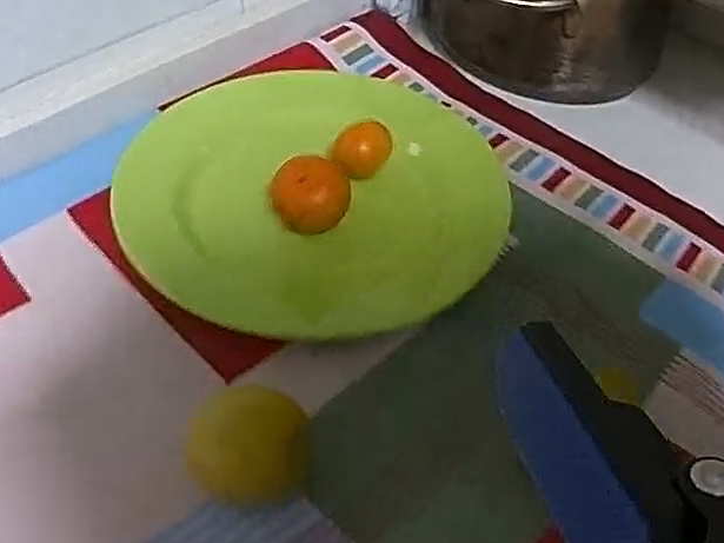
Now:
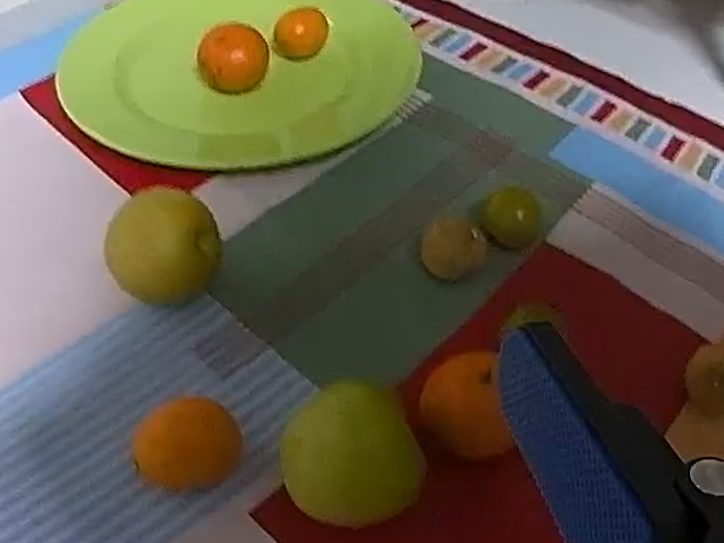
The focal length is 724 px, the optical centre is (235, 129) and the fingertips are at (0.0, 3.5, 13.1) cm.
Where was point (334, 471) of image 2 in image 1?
out of view
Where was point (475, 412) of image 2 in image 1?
out of view
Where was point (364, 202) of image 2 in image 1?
[454, 374]
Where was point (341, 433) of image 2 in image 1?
out of view
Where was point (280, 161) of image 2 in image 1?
[370, 334]
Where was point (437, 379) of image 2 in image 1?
out of view
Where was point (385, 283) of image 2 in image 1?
[480, 477]
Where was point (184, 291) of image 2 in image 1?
[266, 484]
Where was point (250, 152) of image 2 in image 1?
[330, 311]
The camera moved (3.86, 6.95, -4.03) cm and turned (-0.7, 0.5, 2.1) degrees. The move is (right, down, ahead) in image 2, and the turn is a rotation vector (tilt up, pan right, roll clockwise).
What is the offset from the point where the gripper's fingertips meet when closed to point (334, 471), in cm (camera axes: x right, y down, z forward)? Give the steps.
Same point in image 1: out of view, so can't triangulate
Depth by eye: about 20.1 cm
Right of the camera: about 3.0 cm
Down from the camera: about 10.4 cm
Offset = (right, down, depth) - fingertips = (3.0, 10.4, 20.1) - (0.0, 3.5, 13.1) = (3.0, 6.9, 7.0) cm
Is that point where the fingertips would close? no
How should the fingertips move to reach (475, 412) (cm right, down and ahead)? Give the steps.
Same point in image 1: out of view, so can't triangulate
Depth by eye: about 22.1 cm
Right of the camera: about 8.0 cm
Down from the camera: about 9.5 cm
Offset = (right, down, depth) - fingertips = (8.0, 9.5, 22.1) - (0.0, 3.5, 13.1) = (8.0, 6.0, 9.0) cm
Is that point where the fingertips would close? no
